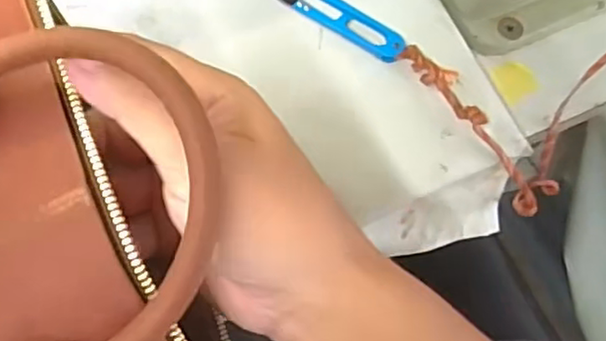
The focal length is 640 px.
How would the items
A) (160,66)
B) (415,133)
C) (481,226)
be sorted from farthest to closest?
(481,226)
(415,133)
(160,66)

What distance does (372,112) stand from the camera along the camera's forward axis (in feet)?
1.214

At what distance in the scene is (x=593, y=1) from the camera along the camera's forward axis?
413mm

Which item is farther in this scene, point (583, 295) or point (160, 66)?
point (583, 295)

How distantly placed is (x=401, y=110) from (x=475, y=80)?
0.048 metres

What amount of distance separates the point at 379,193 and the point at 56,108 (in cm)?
20.3

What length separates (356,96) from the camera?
1.219 ft

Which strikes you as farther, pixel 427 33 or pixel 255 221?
pixel 427 33

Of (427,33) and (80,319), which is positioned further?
(427,33)

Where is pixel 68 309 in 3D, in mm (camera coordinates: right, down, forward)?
(-77, 45, 206)

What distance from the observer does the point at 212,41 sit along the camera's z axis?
377 mm

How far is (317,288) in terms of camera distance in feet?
0.723

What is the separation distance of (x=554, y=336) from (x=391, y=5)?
746 millimetres

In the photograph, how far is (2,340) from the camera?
0.682 ft

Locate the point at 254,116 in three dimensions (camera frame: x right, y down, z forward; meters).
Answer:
(-0.018, -0.020, 0.230)

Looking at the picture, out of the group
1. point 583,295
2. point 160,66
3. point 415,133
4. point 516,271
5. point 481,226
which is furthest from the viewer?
point 516,271

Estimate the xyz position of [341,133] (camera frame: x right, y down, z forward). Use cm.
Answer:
(2.1, -2.2, 37.2)

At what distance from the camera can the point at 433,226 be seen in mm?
408

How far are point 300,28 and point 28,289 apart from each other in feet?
0.754

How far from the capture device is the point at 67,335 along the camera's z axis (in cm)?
20.6

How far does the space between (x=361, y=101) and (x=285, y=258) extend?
176 millimetres

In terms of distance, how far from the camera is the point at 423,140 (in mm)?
368

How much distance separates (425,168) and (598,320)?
497 millimetres
